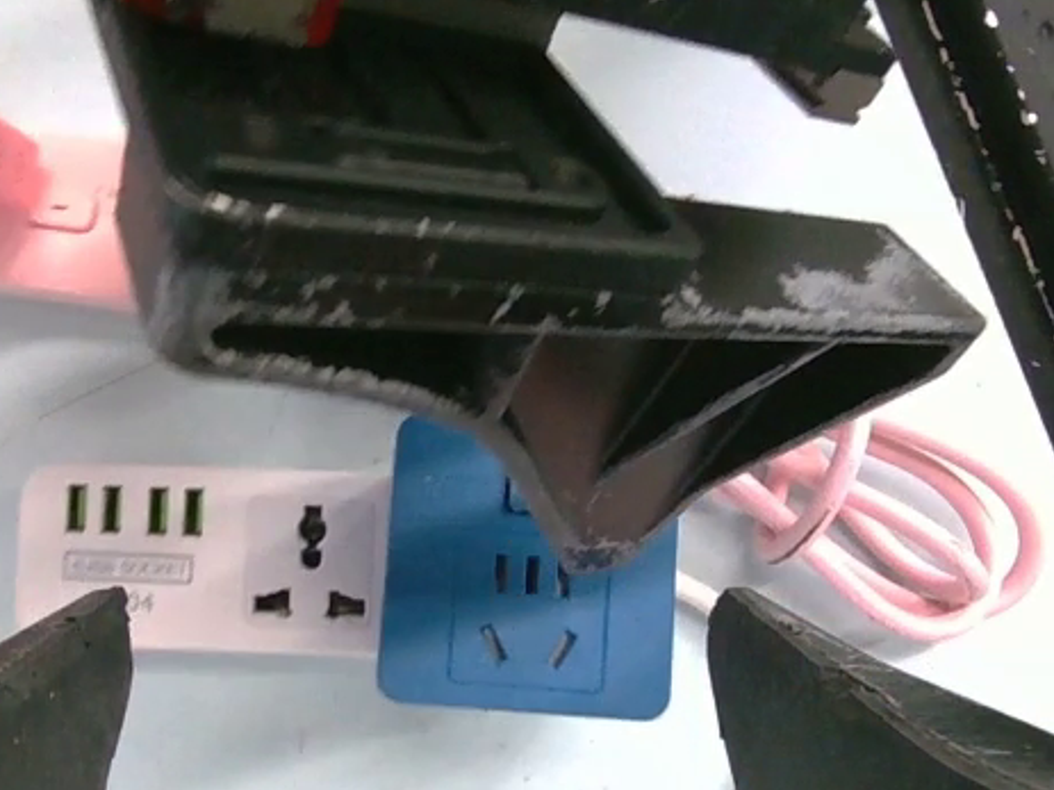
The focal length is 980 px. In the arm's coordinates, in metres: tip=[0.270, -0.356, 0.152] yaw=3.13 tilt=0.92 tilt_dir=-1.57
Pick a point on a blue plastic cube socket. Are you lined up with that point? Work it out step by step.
Blue plastic cube socket: pixel (511, 634)
Going straight down, the gripper lands at: (422, 593)
Error right in the picture ≈ 0.017 m
Error up in the picture ≈ -0.009 m
Picture right, in the arm's axes = (cos(yaw), sin(yaw)) = (cos(3.13), sin(3.13)) = (-1.000, 0.012)
Picture up, in the arm's axes = (-sin(yaw), cos(yaw)) = (-0.012, -1.000)
Move = error right · picture right + error up · picture up = 0.017 · (-1.000, 0.012) + (-0.009) · (-0.012, -1.000) = (-0.017, 0.009) m
New position = tip + move = (0.270, -0.356) + (-0.017, 0.009) = (0.253, -0.347) m
Distance to move = √((-0.017)² + 0.009²) = 0.019 m
Lined up (within 0.02 m)? 0.019 < 0.02, so yes
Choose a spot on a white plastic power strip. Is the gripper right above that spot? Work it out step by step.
White plastic power strip: pixel (242, 552)
Going straight down, the gripper lands at: (422, 593)
Error right in the picture ≈ -0.049 m
Error up in the picture ≈ 0.007 m
Picture right, in the arm's axes = (cos(yaw), sin(yaw)) = (cos(3.13), sin(3.13)) = (-1.000, 0.012)
Picture up, in the arm's axes = (-sin(yaw), cos(yaw)) = (-0.012, -1.000)
Move = error right · picture right + error up · picture up = -0.049 · (-1.000, 0.012) + 0.007 · (-0.012, -1.000) = (0.049, -0.008) m
New position = tip + move = (0.270, -0.356) + (0.049, -0.008) = (0.319, -0.364) m
Distance to move = √(0.049² + (-0.008)²) = 0.050 m
Lined up (within 0.02 m)? 0.050 ≥ 0.02, so no
